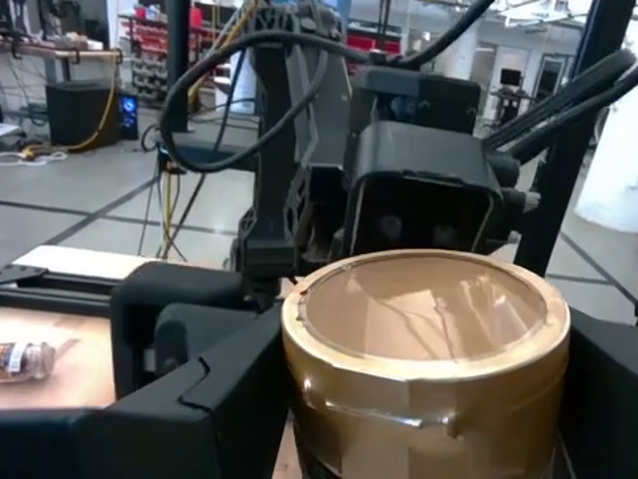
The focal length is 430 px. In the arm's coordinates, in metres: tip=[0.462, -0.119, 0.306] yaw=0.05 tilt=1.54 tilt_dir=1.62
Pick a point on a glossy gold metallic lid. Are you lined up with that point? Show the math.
Glossy gold metallic lid: at (425, 319)
Where the gripper would land if lowered straight down: (413, 318)
Error right in the image ≈ -0.001 m
Error up in the image ≈ -0.021 m
Image right, in the arm's axes = (cos(yaw), sin(yaw)) = (cos(0.05), sin(0.05)) = (0.999, 0.050)
Image up, in the arm's axes = (-sin(yaw), cos(yaw)) = (-0.050, 0.999)
Move = error right × image right + error up × image up = -0.001 × (0.999, 0.050) + (-0.021) × (-0.050, 0.999) = (0.000, -0.021) m
New position = tip + move = (0.462, -0.119) + (0.000, -0.021) = (0.462, -0.140) m
Distance to move = √(0.000² + (-0.021)²) = 0.021 m
Lined up (within 0.02 m)? 0.021 ≥ 0.02, so no
